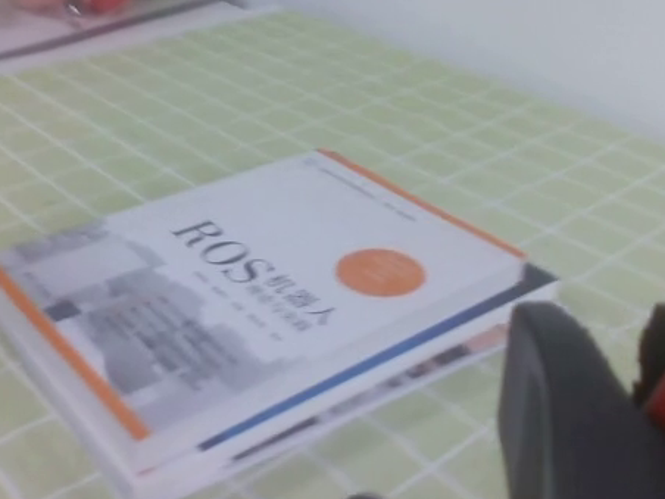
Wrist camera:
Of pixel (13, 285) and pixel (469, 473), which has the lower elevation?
Pixel (469, 473)

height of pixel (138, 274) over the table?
Approx. 3.7 cm

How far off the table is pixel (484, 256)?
Approx. 3.8 cm

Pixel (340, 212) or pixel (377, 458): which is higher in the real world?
Pixel (340, 212)

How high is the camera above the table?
Approx. 30.8 cm

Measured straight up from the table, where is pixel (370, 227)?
Approx. 3.7 cm

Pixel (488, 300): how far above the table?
Approx. 1.9 cm

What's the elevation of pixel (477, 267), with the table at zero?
Approx. 3.7 cm

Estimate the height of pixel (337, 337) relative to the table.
Approx. 3.6 cm

